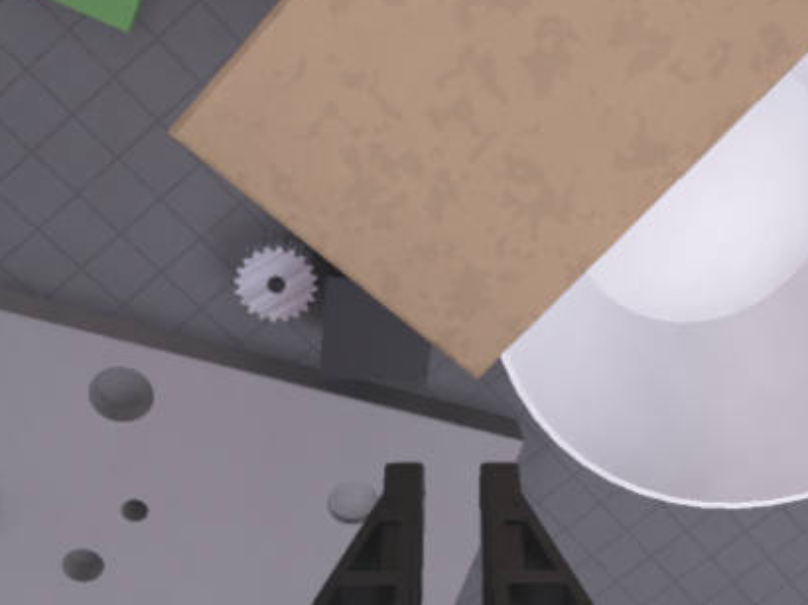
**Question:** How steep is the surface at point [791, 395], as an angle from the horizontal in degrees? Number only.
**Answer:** 59

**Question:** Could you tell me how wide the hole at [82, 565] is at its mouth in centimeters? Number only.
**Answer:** 1.4

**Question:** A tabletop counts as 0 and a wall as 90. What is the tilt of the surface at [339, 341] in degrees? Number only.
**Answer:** 0

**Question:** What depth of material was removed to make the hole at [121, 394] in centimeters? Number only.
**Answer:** 1.0

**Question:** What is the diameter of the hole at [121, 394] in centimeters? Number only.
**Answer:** 2.0

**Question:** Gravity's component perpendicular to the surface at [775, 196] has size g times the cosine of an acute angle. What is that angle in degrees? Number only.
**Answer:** 0

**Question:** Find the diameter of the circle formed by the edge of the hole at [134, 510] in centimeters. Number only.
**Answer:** 0.9

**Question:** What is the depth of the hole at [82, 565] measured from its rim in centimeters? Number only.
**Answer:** 0.8

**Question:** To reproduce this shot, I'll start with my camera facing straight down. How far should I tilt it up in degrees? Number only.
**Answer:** 24

